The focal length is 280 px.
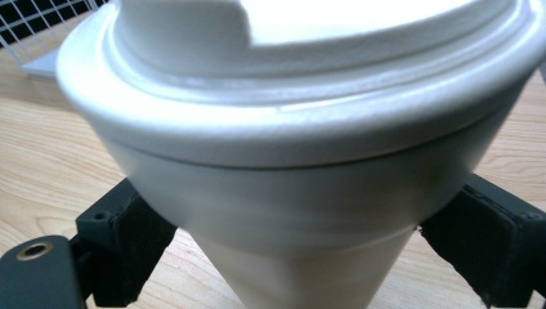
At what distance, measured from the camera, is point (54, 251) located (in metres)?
0.06

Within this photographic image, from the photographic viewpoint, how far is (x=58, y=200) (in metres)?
0.22

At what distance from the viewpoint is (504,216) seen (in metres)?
0.06

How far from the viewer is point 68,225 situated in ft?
0.67

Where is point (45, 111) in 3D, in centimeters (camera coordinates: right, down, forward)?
(-27.3, -5.2, 33.5)

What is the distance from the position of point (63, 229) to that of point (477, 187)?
0.808ft

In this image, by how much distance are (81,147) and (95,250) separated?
0.839ft

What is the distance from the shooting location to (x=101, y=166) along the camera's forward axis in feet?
0.81

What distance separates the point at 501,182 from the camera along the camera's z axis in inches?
7.12

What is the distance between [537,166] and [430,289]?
0.12 meters

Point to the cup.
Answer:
(290, 160)

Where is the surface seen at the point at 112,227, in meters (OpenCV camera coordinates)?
(-0.035, 0.016, 0.061)

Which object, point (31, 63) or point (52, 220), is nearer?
point (52, 220)

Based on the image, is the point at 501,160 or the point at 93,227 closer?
the point at 93,227

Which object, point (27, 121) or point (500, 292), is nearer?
point (500, 292)

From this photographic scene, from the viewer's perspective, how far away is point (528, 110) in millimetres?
224

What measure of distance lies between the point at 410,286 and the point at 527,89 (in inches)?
8.63

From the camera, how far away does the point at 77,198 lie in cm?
22.2
